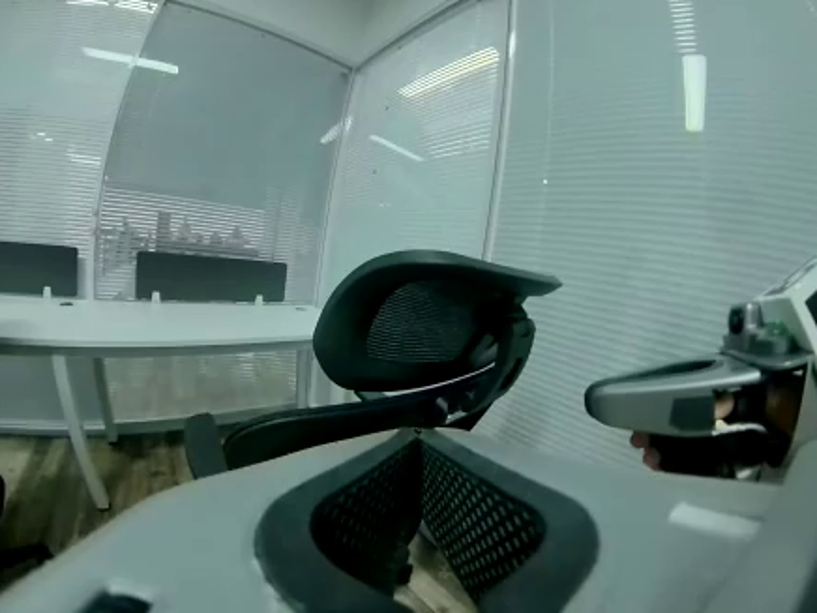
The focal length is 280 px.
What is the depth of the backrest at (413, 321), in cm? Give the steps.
Physical size ≈ 20.3 cm
Endpoints: (319, 321), (514, 321)
Size in the image = 514 - 319 = 195 px
Depth = focal length * physical size / size in the image = 280 * 20.3 / 195 = 29.1 cm
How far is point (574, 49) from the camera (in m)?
0.684
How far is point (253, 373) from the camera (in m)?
1.664
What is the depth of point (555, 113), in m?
0.750
